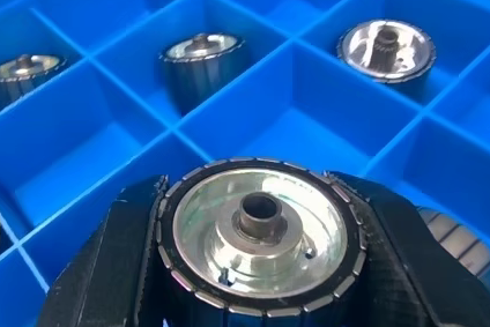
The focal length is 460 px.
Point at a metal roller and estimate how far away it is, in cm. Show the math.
Position in the image: (262, 242)
Edge pixels: (165, 268), (361, 268)
Apparent size = 361 - 165 = 196 px
Real size ≈ 3.0 cm
Depth = focal length × real size / apparent size = 460 × 3.0 / 196 = 7.0 cm
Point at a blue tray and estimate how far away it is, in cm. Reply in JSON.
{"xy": [475, 148], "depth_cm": 13.1}
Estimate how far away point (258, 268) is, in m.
0.071
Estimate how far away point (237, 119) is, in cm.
16.6
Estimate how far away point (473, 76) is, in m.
0.151
